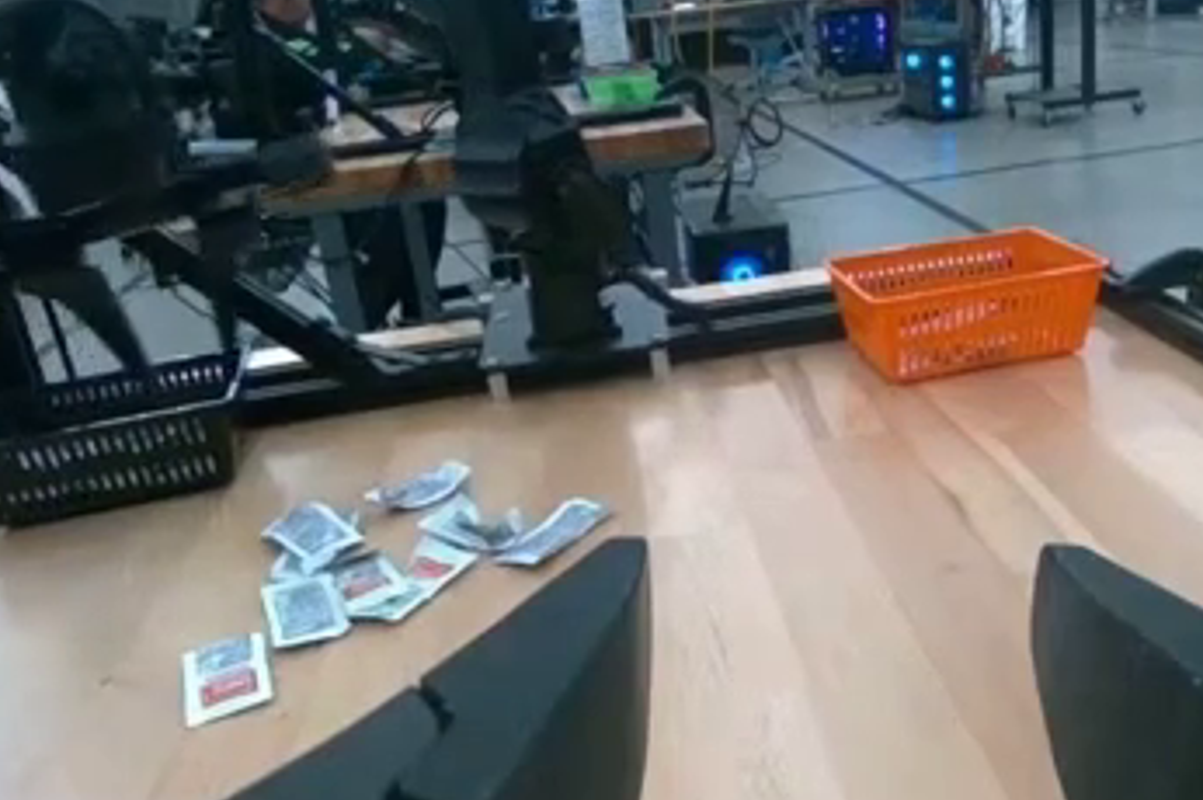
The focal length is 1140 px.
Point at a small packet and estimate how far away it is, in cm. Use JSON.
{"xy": [227, 669], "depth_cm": 45.6}
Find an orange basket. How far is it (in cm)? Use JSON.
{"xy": [961, 304], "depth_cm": 66.4}
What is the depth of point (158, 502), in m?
0.633
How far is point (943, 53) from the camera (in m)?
4.299
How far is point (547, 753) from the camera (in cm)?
7.0
